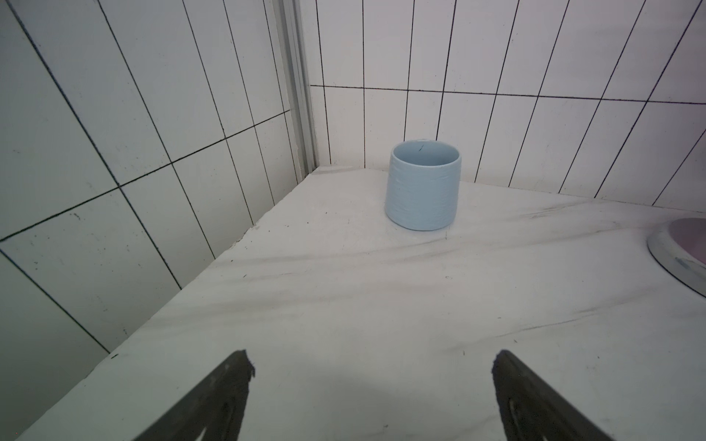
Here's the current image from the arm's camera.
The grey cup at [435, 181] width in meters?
0.088
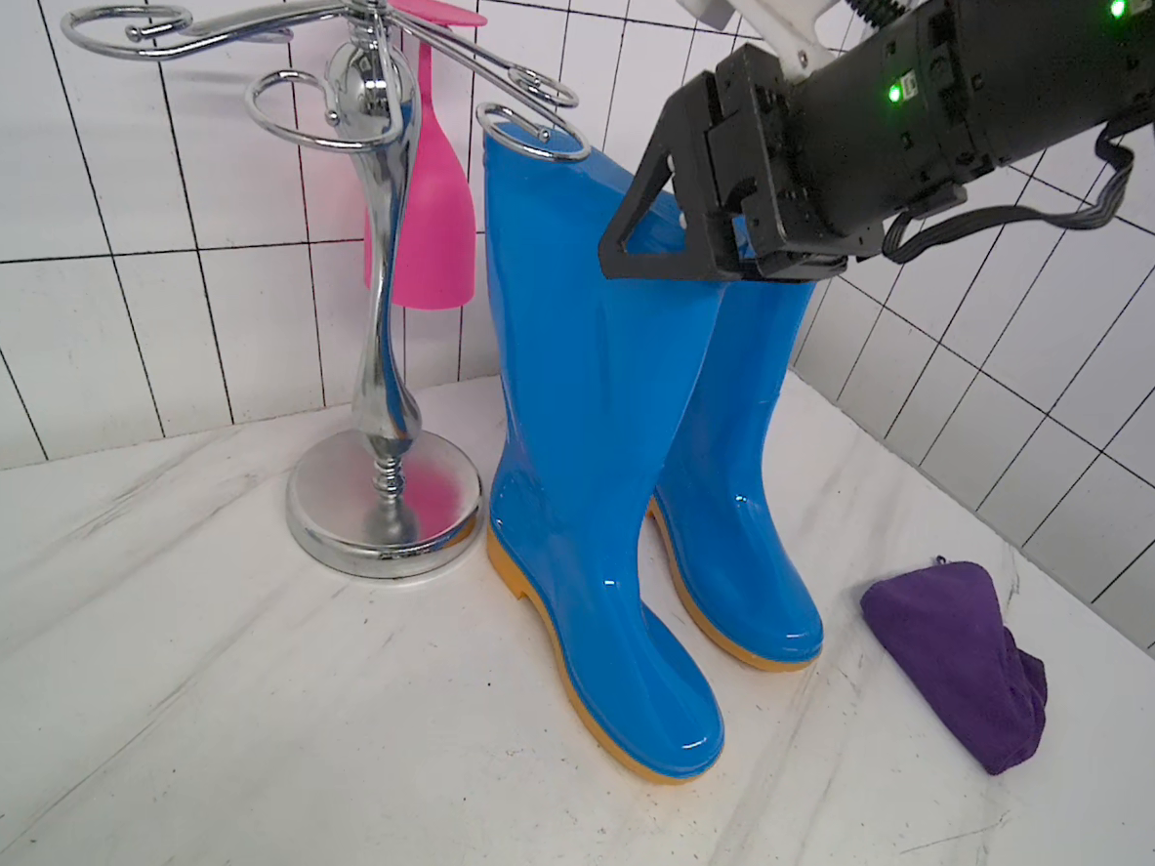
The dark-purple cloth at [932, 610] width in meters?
0.075
